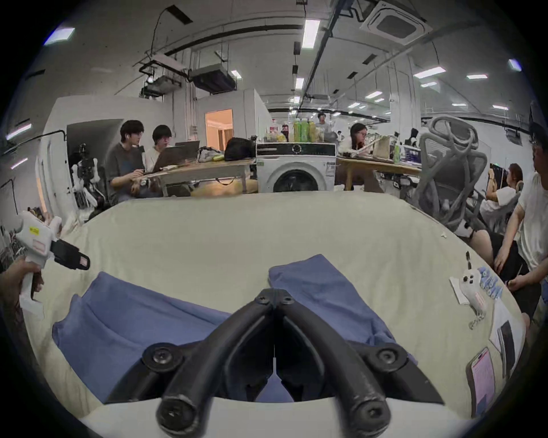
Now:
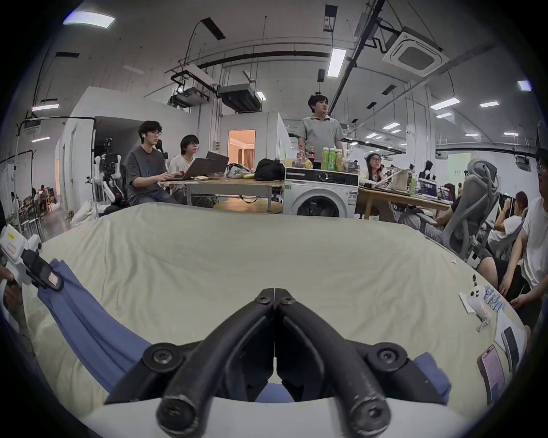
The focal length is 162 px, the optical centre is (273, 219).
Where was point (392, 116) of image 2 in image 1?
[374, 85]
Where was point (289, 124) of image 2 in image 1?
[267, 100]
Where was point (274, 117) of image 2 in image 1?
[250, 94]
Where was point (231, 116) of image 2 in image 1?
[206, 98]
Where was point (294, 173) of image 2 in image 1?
[265, 149]
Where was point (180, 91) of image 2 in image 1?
[150, 81]
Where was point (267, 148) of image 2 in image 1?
[246, 126]
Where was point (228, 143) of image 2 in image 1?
[206, 126]
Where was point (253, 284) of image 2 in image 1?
[202, 279]
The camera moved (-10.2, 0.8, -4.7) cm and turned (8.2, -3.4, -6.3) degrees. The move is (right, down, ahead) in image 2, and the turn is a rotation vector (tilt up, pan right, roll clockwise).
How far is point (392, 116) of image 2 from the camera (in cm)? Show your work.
Same point in image 1: (374, 85)
Lens distortion: too large to triangulate
Estimated depth ≈ 496.3 cm
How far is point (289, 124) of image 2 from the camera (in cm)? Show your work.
Same point in image 1: (267, 100)
Lens distortion: too large to triangulate
Estimated depth ≈ 718.9 cm
